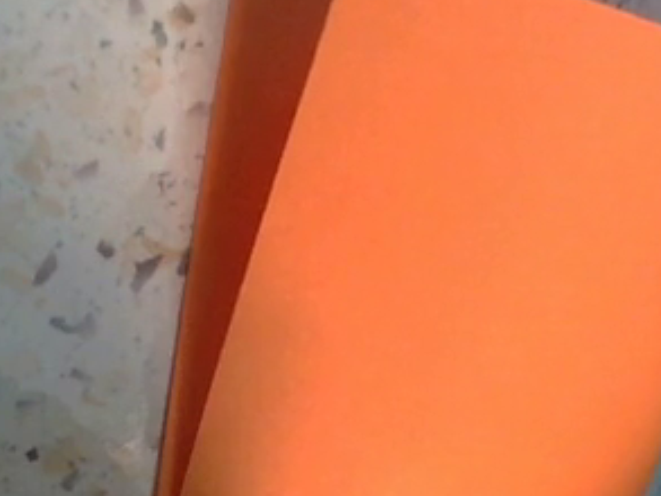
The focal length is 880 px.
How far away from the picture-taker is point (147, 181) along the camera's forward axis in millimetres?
69

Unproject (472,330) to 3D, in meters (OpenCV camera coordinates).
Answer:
(0.015, 0.009, 0.099)

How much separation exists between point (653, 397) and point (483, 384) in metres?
0.04

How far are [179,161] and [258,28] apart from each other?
0.042ft

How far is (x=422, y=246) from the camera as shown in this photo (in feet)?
0.30

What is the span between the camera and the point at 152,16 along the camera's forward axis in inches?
2.60

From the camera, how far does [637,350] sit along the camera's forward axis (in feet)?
0.41

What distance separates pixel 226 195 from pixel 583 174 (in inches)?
1.83

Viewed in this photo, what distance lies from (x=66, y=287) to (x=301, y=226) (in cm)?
2.3

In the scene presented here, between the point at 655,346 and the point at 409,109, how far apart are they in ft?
0.20

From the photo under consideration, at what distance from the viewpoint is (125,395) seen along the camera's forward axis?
0.236 ft

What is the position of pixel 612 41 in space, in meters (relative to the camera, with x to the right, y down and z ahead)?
(0.029, -0.021, 0.099)

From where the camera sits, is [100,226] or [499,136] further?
[499,136]

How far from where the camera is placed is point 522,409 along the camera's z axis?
0.363 ft

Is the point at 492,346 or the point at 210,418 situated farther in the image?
the point at 492,346

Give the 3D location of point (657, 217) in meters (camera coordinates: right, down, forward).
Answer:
(0.040, -0.003, 0.116)

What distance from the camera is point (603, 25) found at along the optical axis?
9.8 centimetres

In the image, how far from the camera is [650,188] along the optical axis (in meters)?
0.11

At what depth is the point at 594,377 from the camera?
0.12 meters
